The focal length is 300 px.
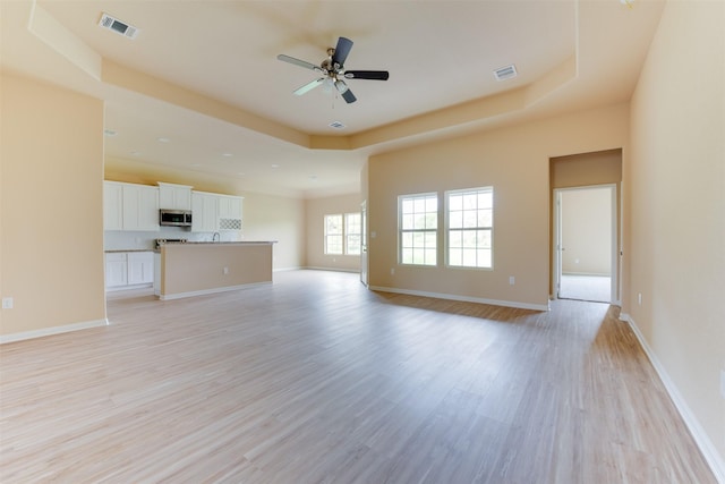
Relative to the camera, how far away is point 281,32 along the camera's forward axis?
300 cm

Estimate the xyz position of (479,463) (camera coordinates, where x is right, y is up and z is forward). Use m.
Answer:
(0.59, -1.12, 1.51)

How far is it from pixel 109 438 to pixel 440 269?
4.97 metres

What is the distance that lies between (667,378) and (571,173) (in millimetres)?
3819

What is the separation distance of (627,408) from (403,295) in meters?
4.08

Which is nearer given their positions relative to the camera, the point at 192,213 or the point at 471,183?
the point at 471,183

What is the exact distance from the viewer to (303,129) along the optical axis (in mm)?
5711

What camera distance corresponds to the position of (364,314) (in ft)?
14.7

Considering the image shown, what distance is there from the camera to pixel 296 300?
548 centimetres

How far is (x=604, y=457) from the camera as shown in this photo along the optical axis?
5.05ft

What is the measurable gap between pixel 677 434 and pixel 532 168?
3815mm

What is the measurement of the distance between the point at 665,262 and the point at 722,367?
1247mm

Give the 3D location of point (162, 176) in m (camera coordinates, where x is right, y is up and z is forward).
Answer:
(-5.18, 1.70, 7.73)

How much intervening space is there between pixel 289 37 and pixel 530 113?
11.3ft

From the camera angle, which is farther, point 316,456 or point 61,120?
point 61,120

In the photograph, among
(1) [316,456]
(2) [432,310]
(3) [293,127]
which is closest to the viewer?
(1) [316,456]

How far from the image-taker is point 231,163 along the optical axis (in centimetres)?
735

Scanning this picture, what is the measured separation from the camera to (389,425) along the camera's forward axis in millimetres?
1814

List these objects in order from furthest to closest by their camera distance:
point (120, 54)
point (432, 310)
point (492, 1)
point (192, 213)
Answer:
point (192, 213)
point (432, 310)
point (120, 54)
point (492, 1)

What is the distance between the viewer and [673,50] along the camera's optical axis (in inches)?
86.7

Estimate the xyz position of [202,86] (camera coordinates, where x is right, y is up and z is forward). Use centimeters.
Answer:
(-218, 211, 405)

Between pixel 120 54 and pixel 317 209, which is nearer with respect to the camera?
pixel 120 54

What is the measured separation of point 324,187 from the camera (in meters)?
10.6
